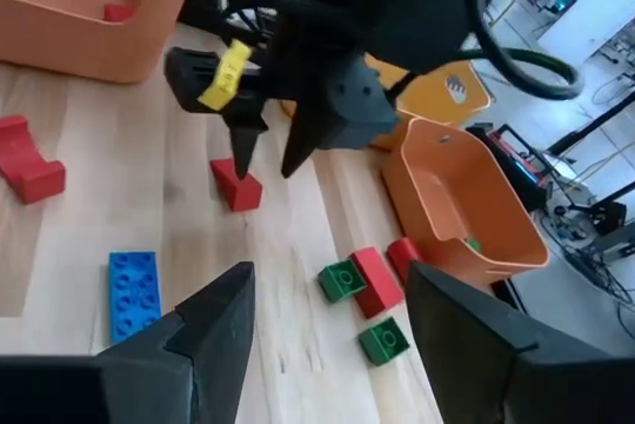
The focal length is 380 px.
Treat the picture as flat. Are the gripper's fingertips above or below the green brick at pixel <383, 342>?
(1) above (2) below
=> (1)
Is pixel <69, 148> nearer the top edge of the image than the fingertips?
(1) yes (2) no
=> (1)
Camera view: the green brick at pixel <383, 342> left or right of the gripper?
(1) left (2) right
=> (2)
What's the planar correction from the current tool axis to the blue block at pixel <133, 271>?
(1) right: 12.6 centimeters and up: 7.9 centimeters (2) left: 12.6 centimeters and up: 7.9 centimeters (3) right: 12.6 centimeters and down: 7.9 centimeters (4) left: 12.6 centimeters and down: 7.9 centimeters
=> (4)
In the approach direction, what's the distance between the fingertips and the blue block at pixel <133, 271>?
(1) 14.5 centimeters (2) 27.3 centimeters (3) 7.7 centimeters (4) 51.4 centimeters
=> (1)
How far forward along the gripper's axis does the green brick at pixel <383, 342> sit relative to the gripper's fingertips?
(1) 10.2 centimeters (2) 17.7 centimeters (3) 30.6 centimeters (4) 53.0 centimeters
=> (2)
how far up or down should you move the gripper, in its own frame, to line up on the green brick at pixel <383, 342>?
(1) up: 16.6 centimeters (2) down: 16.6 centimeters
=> (2)
